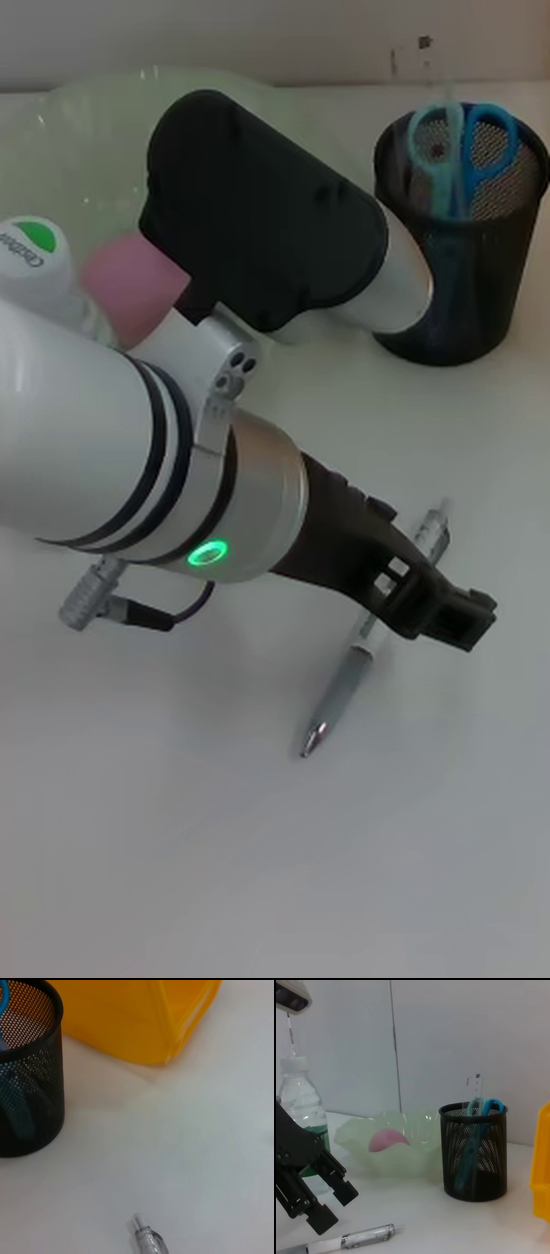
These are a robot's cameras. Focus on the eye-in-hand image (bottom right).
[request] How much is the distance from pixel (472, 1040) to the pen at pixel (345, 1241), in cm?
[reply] It's about 40.6 centimetres.
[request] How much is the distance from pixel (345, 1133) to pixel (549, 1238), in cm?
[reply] It's about 33.6 centimetres.
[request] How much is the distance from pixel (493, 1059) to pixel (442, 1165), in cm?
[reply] It's about 23.8 centimetres.
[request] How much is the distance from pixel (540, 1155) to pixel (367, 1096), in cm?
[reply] It's about 56.6 centimetres.
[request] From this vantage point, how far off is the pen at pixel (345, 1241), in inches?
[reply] The camera is 13.1 inches from the pen at pixel (345, 1241).
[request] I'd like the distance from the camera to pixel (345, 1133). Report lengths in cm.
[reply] 55.0 centimetres, roughly.
